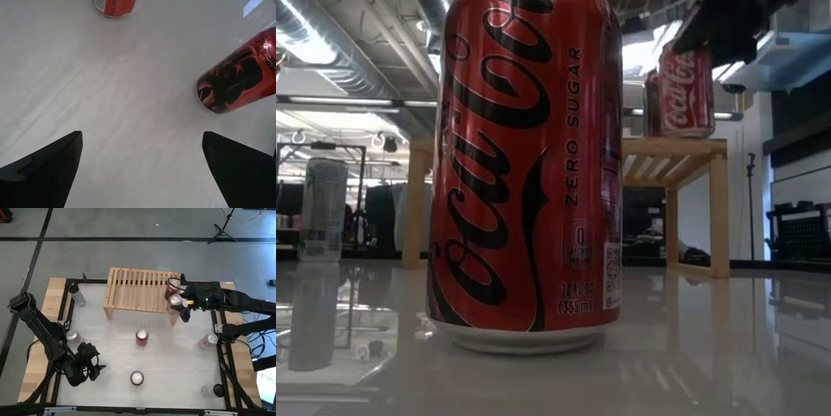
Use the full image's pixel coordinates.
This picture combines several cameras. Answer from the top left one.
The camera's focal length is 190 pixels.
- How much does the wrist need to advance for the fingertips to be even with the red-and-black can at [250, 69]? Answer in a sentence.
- For the fingertips to be even with the red-and-black can at [250, 69], the arm must advance 9.8 cm.
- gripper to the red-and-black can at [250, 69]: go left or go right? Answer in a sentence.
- Horizontally, the red-and-black can at [250, 69] is offset from the gripper to the right.
